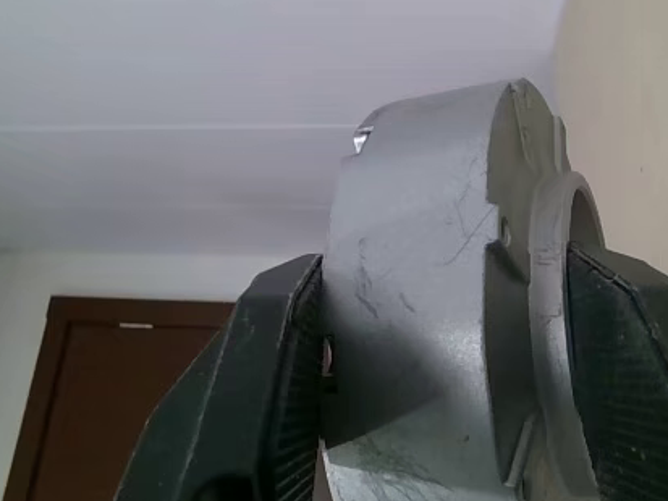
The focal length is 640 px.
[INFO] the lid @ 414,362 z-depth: 84 mm
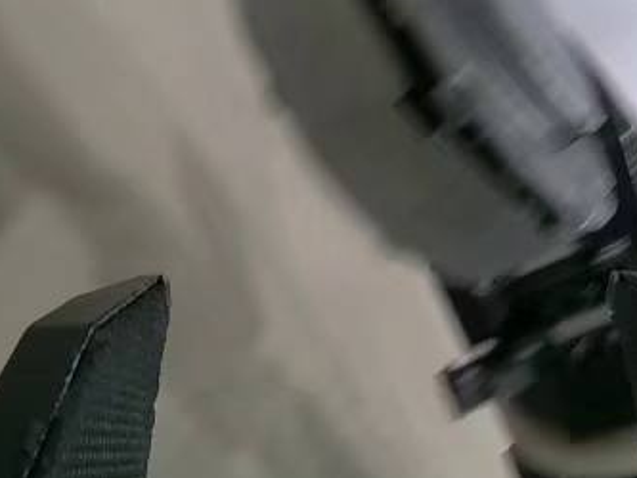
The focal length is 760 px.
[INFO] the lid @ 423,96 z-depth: 108 mm
